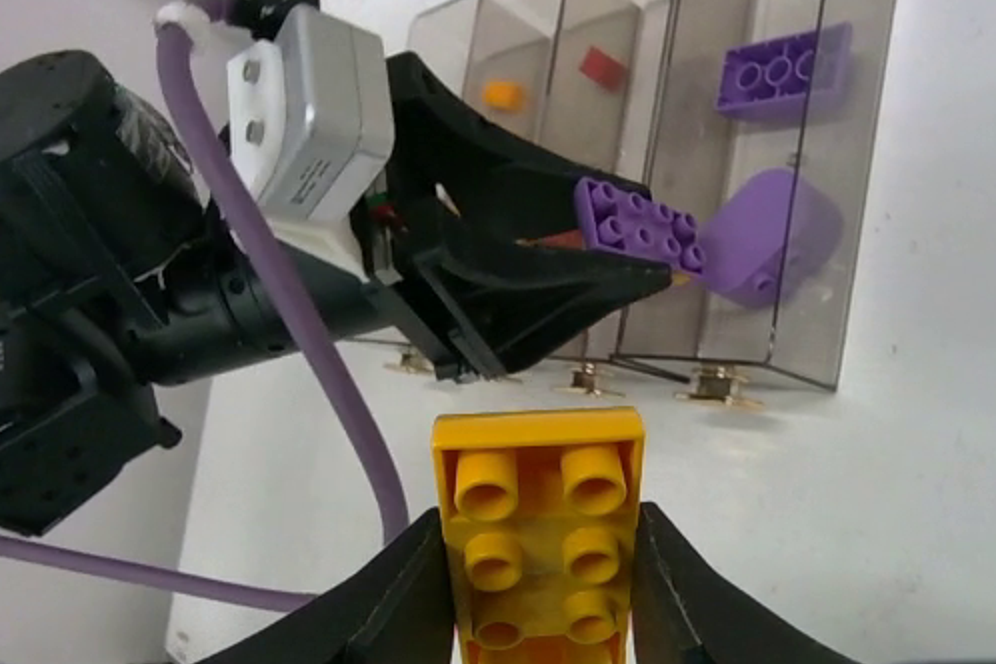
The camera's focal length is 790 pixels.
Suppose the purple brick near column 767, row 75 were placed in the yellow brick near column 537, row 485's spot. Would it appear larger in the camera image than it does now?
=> yes
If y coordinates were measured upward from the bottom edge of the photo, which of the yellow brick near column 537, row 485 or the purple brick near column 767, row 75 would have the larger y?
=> the purple brick
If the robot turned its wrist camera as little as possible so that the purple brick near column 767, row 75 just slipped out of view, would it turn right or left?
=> left
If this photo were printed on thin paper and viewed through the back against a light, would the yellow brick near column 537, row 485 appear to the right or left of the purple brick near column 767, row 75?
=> right
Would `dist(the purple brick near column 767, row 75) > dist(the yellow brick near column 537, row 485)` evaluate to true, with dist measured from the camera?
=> yes
